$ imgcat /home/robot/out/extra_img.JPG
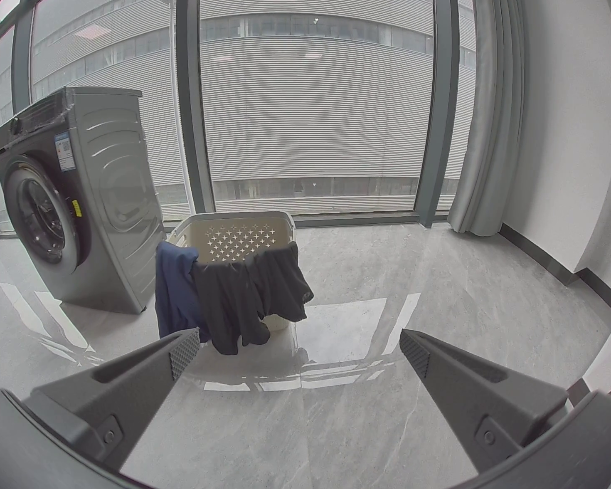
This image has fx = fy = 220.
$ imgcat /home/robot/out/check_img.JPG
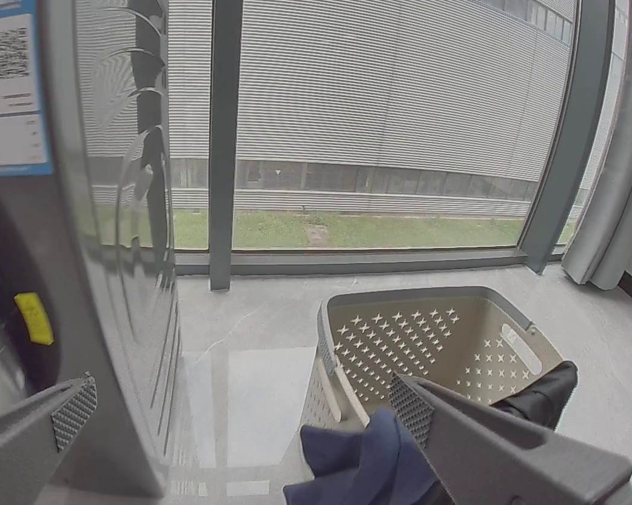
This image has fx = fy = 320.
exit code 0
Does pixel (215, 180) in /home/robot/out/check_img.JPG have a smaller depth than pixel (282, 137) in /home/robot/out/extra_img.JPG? Yes.
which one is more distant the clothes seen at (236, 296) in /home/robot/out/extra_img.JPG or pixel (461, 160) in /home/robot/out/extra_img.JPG Pixel (461, 160) in /home/robot/out/extra_img.JPG.
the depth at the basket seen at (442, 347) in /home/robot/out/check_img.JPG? ~65.7cm.
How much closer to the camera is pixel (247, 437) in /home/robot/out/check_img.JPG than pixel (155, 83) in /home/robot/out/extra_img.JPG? 24.0cm.
